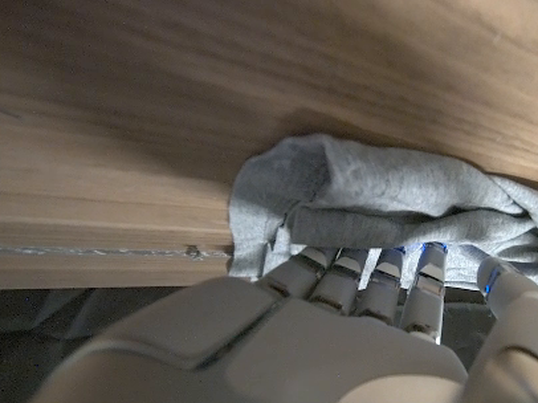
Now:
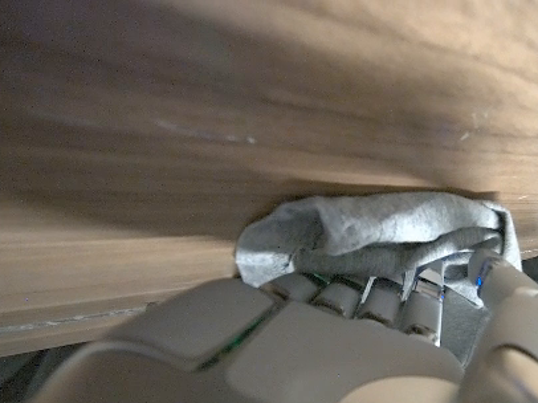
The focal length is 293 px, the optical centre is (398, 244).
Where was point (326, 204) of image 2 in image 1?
moved
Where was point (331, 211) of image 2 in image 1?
moved
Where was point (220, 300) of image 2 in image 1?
on the gripper
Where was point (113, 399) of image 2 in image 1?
on the gripper
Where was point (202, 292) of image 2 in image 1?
on the gripper
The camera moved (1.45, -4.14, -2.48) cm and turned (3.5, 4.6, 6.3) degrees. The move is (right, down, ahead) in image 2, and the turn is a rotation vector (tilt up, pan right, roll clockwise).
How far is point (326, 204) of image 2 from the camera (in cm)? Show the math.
In image 1: it moved, so can't triangulate
Estimated depth ≈ 9.4 cm
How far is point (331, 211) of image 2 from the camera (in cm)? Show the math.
In image 1: it moved, so can't triangulate
Estimated depth ≈ 9.4 cm
